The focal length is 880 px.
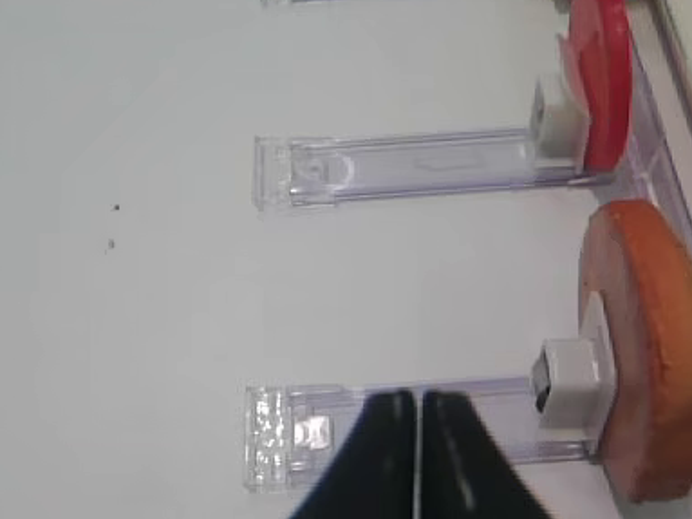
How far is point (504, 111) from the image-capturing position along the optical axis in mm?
395

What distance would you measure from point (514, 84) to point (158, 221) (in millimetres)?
172

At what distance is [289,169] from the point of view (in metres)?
0.392

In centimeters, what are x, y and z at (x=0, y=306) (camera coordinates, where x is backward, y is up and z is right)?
(-37.1, -1.9, -13.8)

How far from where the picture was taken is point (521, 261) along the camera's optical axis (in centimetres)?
35.3

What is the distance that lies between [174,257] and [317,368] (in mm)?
81

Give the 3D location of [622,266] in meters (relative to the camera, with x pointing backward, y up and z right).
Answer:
(-0.255, -0.002, 0.081)

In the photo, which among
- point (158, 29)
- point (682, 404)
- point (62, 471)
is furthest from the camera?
point (158, 29)

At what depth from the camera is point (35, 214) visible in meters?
0.394

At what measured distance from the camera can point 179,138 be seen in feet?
1.338

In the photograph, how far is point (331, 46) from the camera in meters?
0.429

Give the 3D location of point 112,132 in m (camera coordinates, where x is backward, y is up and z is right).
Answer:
(-0.413, 0.058, -0.106)

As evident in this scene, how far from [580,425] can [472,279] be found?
0.275 ft

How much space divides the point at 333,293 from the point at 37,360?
11.7cm

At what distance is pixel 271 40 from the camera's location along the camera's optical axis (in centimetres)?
43.5

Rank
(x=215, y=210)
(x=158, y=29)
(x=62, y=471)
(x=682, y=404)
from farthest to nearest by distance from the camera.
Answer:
(x=158, y=29), (x=215, y=210), (x=62, y=471), (x=682, y=404)

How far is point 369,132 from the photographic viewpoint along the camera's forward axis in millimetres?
398

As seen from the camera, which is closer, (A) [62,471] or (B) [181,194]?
(A) [62,471]

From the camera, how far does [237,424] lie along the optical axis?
33.1cm

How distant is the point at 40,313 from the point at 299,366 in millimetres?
109

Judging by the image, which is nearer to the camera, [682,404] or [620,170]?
[682,404]

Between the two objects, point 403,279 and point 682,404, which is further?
point 403,279

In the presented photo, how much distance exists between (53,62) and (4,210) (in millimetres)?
87
